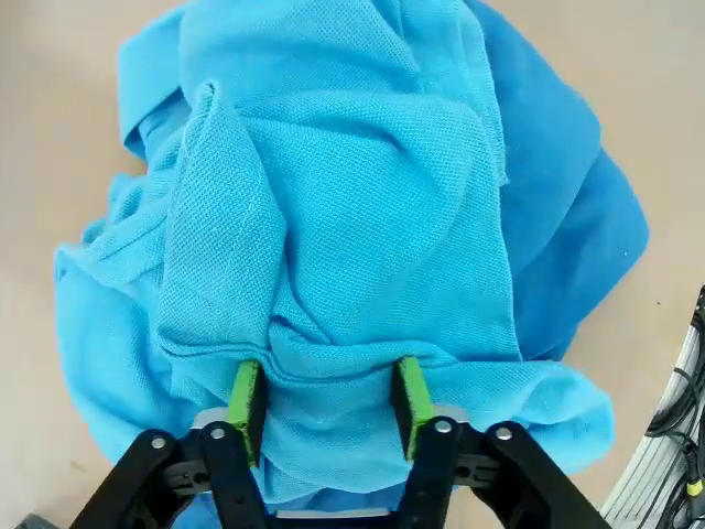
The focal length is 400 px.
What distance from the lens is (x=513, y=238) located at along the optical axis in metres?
0.164

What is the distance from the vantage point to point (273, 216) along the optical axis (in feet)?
0.394

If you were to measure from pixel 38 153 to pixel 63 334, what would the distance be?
12.4 cm

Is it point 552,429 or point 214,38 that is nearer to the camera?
point 214,38

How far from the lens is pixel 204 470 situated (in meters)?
0.091

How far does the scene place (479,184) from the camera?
0.126 meters

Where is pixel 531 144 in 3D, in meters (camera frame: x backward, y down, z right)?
(-0.155, -0.052, 0.077)

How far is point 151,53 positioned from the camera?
0.462 ft

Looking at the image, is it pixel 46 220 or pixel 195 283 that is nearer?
pixel 195 283

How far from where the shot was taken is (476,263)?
0.134 m

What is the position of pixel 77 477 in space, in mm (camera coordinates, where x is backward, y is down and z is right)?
(-208, 151, -196)

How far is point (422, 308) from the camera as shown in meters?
0.137

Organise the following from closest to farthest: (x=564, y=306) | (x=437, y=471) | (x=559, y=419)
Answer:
(x=437, y=471), (x=559, y=419), (x=564, y=306)

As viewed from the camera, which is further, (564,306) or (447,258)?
(564,306)

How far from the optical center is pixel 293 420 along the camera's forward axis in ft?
0.458

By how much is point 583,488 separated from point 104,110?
41.3cm

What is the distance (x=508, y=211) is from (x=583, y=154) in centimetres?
4.7

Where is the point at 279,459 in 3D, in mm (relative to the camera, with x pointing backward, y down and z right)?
(-141, 75, -29)

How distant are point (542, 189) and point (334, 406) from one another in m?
0.124

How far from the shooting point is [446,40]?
0.129m

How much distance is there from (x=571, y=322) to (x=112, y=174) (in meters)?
0.259

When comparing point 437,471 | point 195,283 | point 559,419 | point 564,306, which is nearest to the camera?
point 437,471

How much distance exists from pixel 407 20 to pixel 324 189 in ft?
0.234
